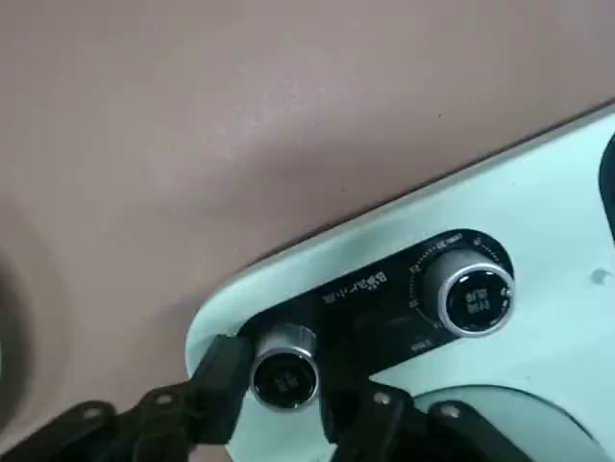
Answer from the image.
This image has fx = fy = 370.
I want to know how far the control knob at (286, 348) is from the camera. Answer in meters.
0.154
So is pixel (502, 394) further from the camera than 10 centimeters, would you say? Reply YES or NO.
YES
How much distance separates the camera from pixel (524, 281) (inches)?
6.6
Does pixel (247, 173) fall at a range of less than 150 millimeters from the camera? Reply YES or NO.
NO
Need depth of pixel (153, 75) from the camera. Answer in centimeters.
19.5
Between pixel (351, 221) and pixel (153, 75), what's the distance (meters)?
0.130
